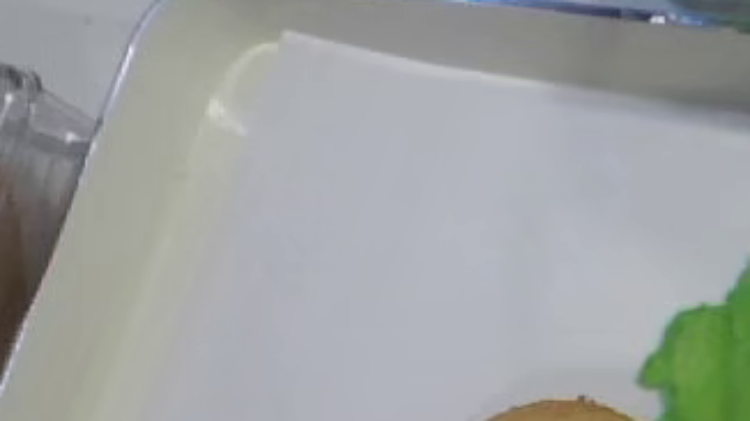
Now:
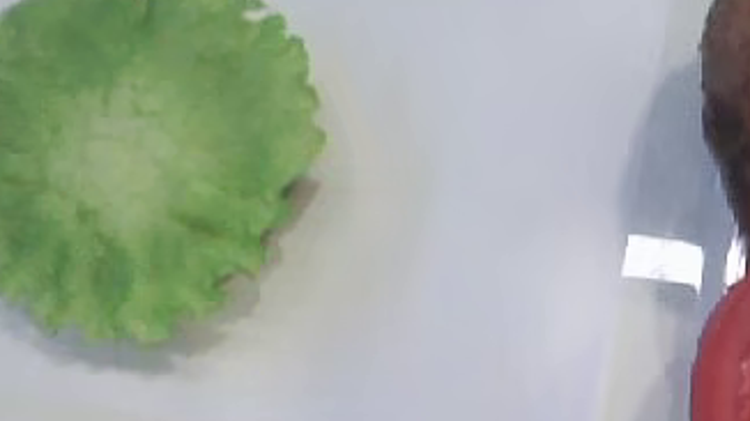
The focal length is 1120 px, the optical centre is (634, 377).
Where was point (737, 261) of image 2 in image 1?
out of view
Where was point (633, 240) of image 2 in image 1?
out of view
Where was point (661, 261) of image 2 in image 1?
out of view
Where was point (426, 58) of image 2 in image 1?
out of view
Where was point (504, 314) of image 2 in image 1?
out of view
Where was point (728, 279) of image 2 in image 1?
out of view
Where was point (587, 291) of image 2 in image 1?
out of view
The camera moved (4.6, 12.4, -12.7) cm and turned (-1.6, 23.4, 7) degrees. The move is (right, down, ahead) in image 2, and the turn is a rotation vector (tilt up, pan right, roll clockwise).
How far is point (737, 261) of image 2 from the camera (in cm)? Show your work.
Match in image 1: out of view, so can't triangulate
Estimated depth ≈ 33.5 cm
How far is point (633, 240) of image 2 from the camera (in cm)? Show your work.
Match in image 1: out of view, so can't triangulate
Estimated depth ≈ 33.9 cm
